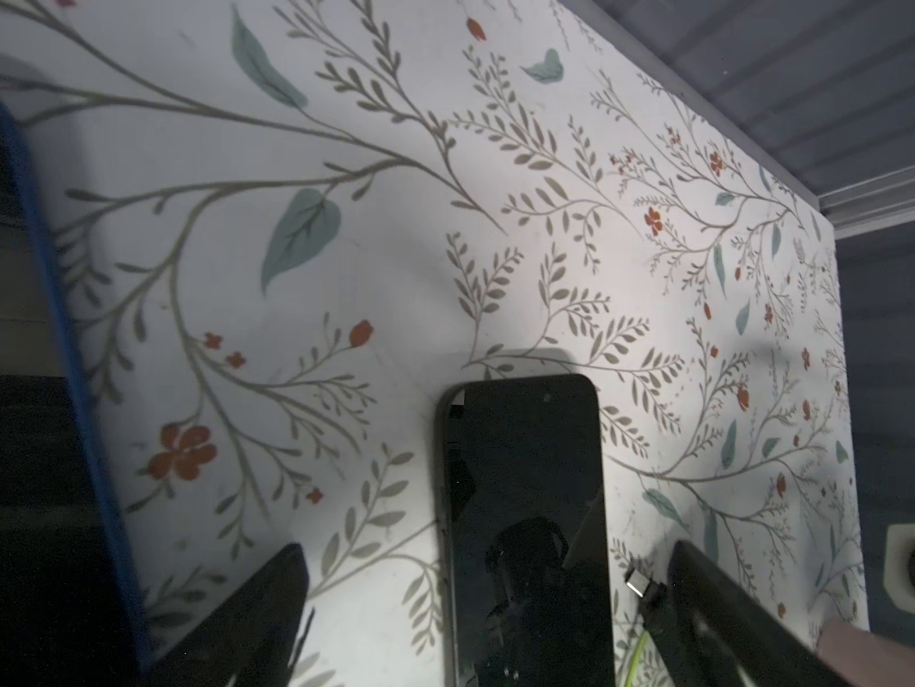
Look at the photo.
Looking at the gripper, is the phone @ (x=525, y=518) off to its left or its right?
Answer: right
How far must you still advance to be level with the phone @ (x=525, y=518), in cm?
Answer: 3.3
